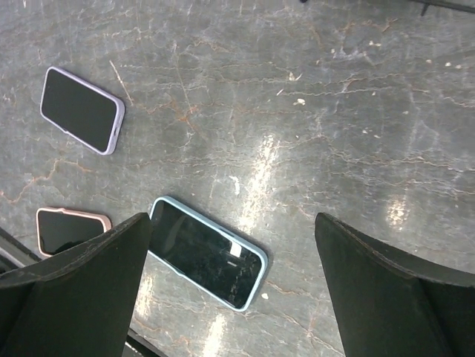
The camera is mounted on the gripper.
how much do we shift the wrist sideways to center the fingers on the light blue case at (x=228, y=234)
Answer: Left by 0.6 cm.
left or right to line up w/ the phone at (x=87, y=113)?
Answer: Left.
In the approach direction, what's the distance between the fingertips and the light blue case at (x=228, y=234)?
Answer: Around 7.5 cm.
